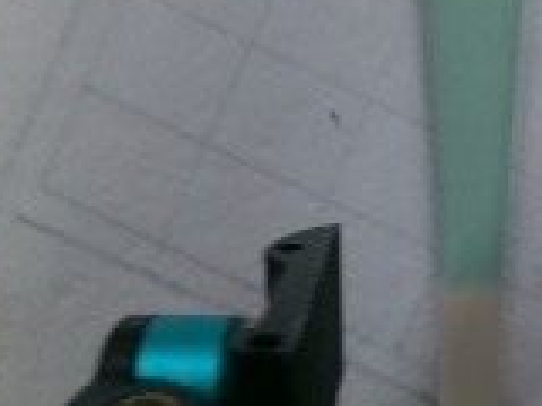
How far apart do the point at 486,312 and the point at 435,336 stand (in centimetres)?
1.0

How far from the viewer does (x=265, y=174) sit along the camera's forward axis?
13.5 cm

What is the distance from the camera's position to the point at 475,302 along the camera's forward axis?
12.8 centimetres

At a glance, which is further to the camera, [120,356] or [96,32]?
[96,32]

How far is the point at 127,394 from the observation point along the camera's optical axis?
0.074 metres

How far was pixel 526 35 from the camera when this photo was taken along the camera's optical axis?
0.128 metres

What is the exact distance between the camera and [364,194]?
132mm

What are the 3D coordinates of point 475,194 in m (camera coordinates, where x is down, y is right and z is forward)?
(-0.002, 0.037, 0.128)

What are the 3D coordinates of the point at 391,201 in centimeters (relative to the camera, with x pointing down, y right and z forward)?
(0.0, 2.2, 13.1)

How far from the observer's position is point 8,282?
0.142 metres

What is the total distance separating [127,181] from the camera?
13.9 centimetres

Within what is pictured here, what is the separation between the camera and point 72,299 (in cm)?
14.0

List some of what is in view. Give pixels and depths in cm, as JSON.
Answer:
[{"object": "spatula", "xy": [472, 353], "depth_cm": 12.8}]

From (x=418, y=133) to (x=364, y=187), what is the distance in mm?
14

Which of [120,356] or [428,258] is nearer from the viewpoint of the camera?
[120,356]

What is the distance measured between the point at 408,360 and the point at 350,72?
0.053 metres
